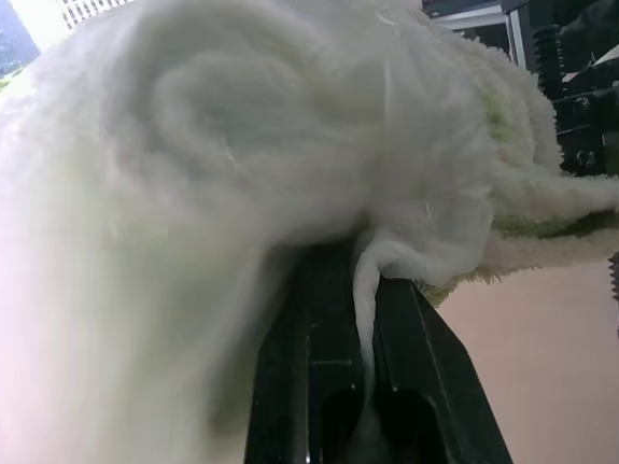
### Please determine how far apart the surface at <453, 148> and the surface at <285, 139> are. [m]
Approx. 0.033 meters

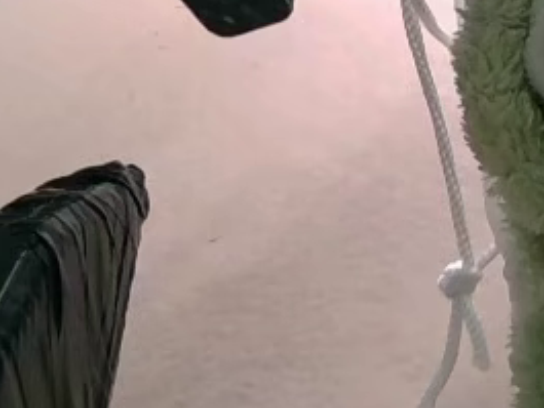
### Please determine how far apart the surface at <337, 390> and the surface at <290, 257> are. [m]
Approx. 0.063 meters

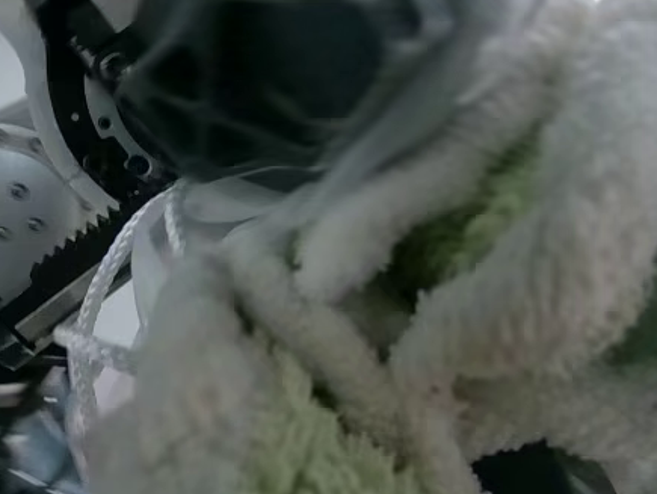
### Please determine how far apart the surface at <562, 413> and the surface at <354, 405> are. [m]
Approx. 0.023 meters

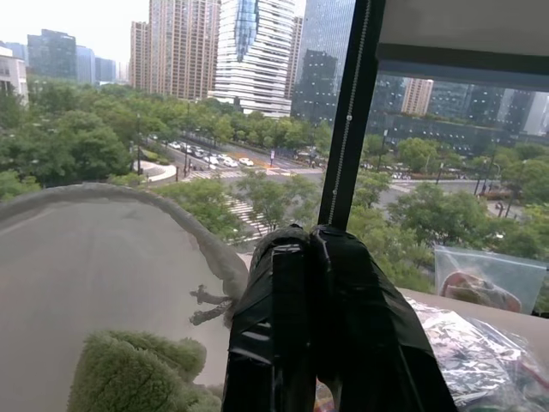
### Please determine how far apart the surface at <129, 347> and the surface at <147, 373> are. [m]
Approx. 0.016 meters

